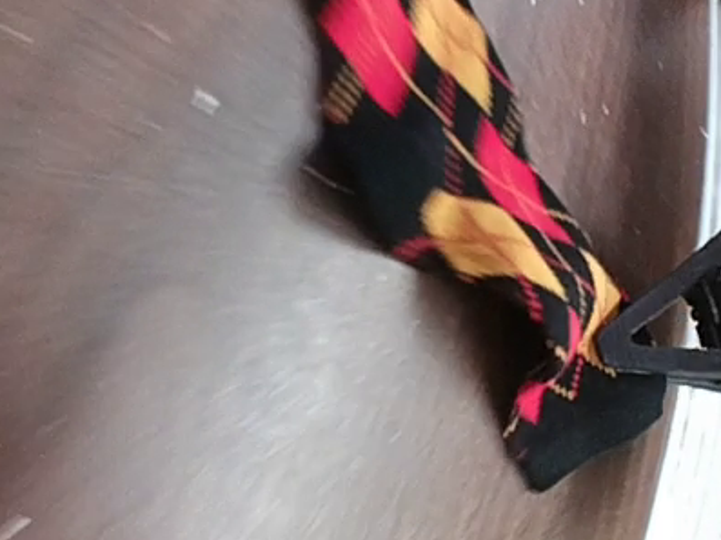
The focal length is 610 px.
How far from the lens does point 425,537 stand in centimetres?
19.5

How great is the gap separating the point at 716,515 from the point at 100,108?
404mm

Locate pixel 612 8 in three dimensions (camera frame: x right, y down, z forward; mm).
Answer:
(140, -148, 302)

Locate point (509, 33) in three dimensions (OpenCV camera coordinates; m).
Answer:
(0.063, -0.102, 0.244)

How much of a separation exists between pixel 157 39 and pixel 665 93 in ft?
0.98

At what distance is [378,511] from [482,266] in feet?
0.29

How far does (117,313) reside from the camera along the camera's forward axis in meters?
0.14

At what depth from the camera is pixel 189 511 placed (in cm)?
15.1

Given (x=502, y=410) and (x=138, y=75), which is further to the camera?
(x=502, y=410)

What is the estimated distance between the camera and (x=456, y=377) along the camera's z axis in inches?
8.25

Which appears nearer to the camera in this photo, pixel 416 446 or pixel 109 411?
pixel 109 411

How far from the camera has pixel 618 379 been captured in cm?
24.8

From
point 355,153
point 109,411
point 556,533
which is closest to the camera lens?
point 109,411

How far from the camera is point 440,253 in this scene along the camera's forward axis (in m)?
0.20

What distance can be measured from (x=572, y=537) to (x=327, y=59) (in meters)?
0.22

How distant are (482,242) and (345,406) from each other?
6.9 centimetres

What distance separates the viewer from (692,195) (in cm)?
33.8

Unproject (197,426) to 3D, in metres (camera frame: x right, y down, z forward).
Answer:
(-0.044, 0.041, 0.155)

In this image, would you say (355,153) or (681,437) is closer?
(355,153)

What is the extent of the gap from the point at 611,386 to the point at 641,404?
0.03 m

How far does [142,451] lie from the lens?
0.15 meters

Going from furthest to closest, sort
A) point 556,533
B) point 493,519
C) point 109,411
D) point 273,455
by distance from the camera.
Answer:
point 556,533 → point 493,519 → point 273,455 → point 109,411

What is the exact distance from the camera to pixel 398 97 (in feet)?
0.63
